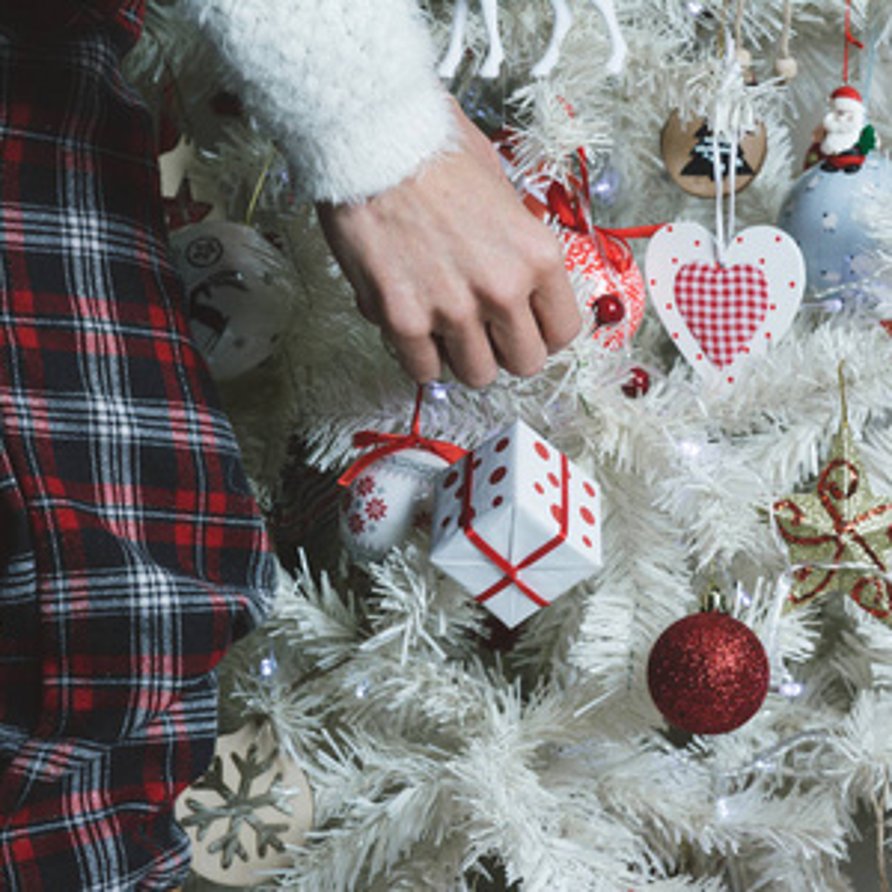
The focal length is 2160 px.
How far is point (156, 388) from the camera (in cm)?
74.2
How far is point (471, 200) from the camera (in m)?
0.733
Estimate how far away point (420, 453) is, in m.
0.918
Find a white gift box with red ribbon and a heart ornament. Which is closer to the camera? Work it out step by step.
White gift box with red ribbon: pixel (515, 524), depth ≈ 85.8 cm
Heart ornament: pixel (724, 292), depth ≈ 95.4 cm
Compare the depths: 85.8 < 95.4
Closer to the camera: white gift box with red ribbon
